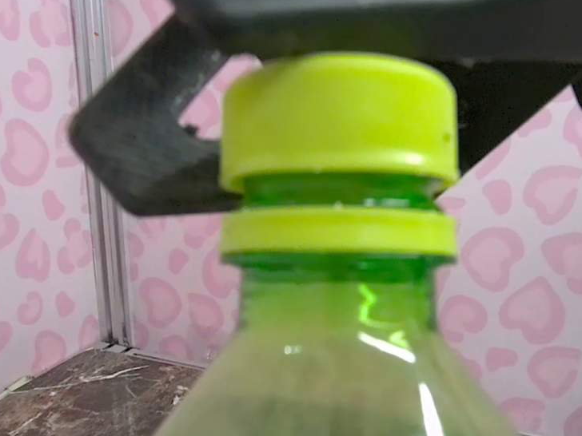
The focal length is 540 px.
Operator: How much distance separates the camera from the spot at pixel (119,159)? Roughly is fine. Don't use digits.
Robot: eight centimetres
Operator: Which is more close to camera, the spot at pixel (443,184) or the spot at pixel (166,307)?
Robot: the spot at pixel (443,184)
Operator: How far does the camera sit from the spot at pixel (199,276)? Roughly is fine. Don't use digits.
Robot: seventy-seven centimetres
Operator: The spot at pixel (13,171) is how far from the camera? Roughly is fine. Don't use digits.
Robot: sixty-seven centimetres
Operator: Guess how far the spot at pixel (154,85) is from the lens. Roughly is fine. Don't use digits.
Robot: nine centimetres
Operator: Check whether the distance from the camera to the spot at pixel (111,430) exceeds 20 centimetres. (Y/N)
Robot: Y
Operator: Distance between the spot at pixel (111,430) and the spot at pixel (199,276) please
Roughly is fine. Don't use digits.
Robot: twenty-six centimetres
